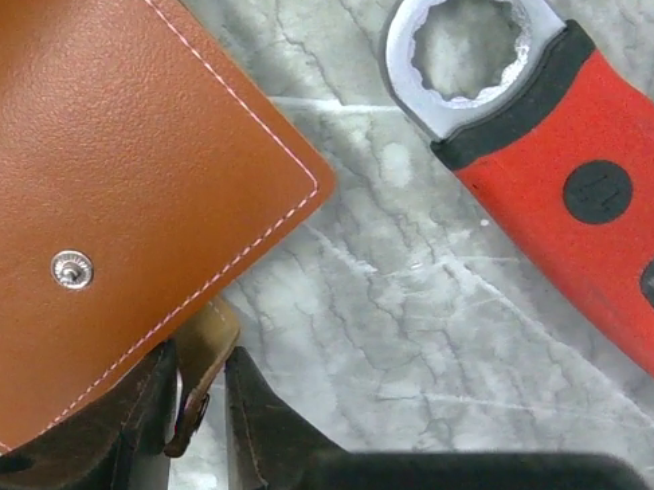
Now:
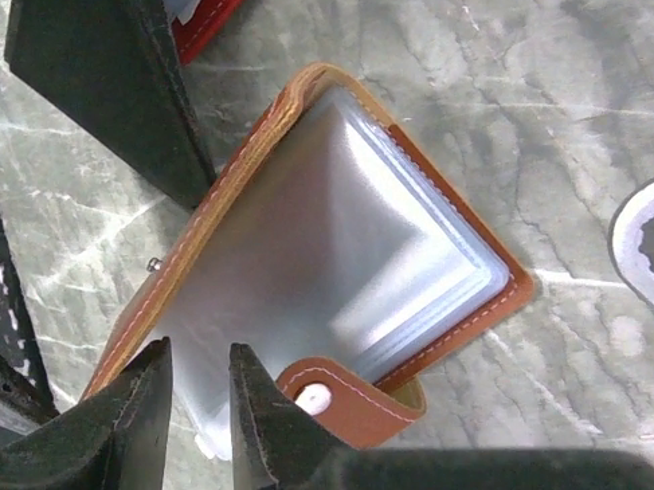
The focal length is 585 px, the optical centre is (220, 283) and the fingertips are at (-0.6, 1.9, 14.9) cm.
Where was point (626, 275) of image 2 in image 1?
[400, 95]
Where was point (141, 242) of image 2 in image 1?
out of view
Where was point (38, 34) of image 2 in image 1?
out of view
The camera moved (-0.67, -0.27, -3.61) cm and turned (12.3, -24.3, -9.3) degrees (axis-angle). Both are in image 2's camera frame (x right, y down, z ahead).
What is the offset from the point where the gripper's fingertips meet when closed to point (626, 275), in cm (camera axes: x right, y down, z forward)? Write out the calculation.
In image 1: (400, 95)
Lens distortion: small
Without the rotation = (400, 95) rotated by (-12.3, 24.3, 9.3) degrees = (745, 257)
Disparity in x = 745 - 626 = 119 px
Pixels from centre = 745 - 220 = 525 px
Depth = (focal length * move right - pixels from centre * move ahead) / disparity = (585 * (-0.67) - 525 * (-3.61)) / 119 = (-391.95 - (-1895.25)) / 119 = 1503.3 / 119 = 12.6 cm
Right of the camera = (x - centre x) * depth / focal length = (626 - 220) * 12.6 / 585 = 8.7 cm
Down from the camera = (y - centre y) * depth / focal length = (275 - 283) * 12.6 / 585 = -0.2 cm
From the fingertips = (right, down, depth) - fingertips = (8.7, -0.2, 12.6) - (-0.6, 1.9, 14.9) = (9.3, -2.1, -2.3) cm
Would the fingertips close on that exact spot? no
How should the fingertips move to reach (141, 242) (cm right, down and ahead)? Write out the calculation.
In image 1: out of view, so can't triangulate
Depth by eye ≈ 21.1 cm
Right of the camera = (x - centre x) * depth / focal length = (141 - 220) * 21.1 / 585 = -2.8 cm
Down from the camera = (y - centre y) * depth / focal length = (242 - 283) * 21.1 / 585 = -1.5 cm
From the fingertips = (right, down, depth) - fingertips = (-2.8, -1.5, 21.1) - (-0.6, 1.9, 14.9) = (-2.2, -3.4, 6.2) cm
Would the fingertips close on that exact spot? no
